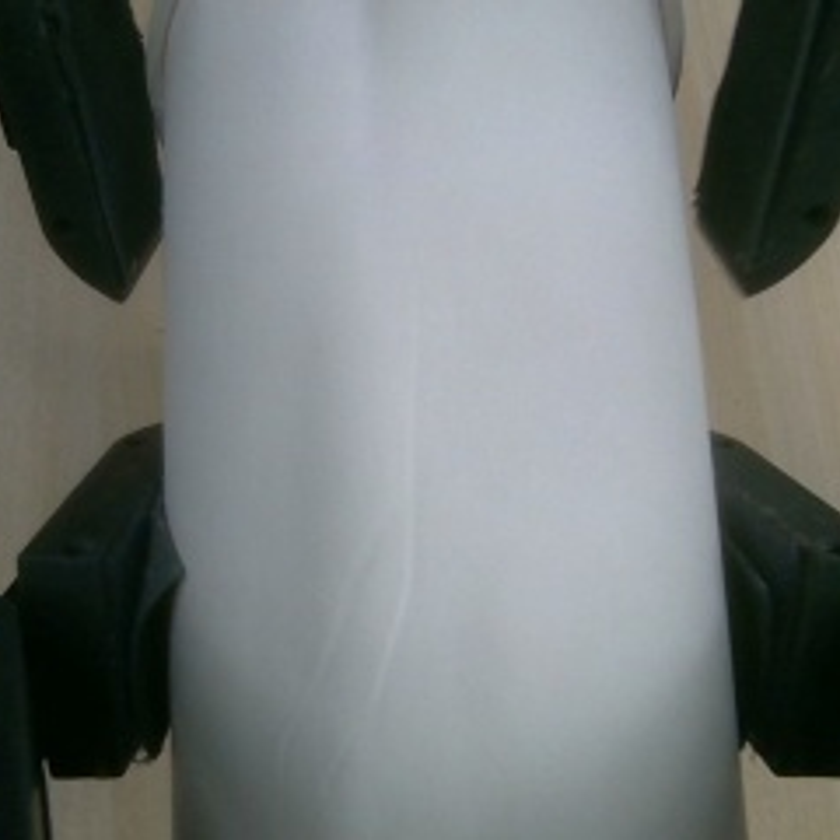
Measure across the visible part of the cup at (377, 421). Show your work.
Physical size ≈ 5.2 cm
Opposite edges: (166, 428), (705, 412)
Size in the image = √((705 − 166)² + (428 − 412)²) = 539 px
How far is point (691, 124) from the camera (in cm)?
20.1
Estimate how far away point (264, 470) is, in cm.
6.5
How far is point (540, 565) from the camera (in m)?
0.063
